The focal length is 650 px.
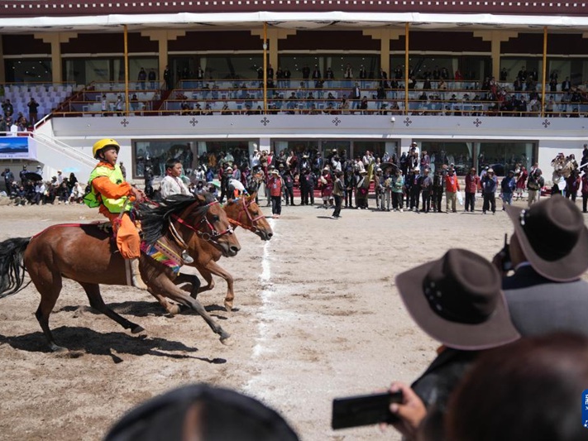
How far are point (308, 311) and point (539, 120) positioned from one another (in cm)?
2514

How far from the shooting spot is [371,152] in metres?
30.5

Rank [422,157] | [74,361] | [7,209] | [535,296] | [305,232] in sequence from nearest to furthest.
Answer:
[535,296]
[74,361]
[305,232]
[7,209]
[422,157]

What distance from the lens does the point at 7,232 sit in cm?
1688

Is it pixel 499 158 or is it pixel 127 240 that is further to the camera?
pixel 499 158

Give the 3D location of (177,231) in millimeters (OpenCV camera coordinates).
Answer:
(-1451, 134, 8059)

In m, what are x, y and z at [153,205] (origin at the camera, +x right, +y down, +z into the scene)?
(-1.75, -0.19, 8.07)

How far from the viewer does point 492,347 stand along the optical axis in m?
2.16

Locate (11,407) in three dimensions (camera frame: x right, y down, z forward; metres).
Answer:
(-2.55, 1.68, 5.85)

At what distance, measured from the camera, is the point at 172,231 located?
794 cm

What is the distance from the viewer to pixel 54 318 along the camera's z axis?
29.3 feet

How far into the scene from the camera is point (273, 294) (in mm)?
10013

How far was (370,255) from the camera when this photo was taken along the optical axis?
13519 mm

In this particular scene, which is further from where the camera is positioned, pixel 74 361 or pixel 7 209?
pixel 7 209

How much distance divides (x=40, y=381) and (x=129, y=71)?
3169 centimetres

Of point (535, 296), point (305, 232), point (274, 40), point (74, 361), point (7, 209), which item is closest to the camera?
point (535, 296)

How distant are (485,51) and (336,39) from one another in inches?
323

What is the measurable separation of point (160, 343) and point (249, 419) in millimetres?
6836

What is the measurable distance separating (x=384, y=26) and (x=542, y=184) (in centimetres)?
1472

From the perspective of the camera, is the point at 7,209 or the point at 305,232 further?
the point at 7,209

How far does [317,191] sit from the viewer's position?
28598 mm

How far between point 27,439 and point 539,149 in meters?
29.4

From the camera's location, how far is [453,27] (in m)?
33.0
